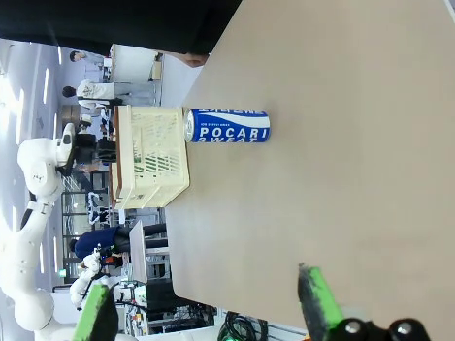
gripper opening for the blue can (centimetres): 4.8
the blue can observed depth (centimetres): 51.4
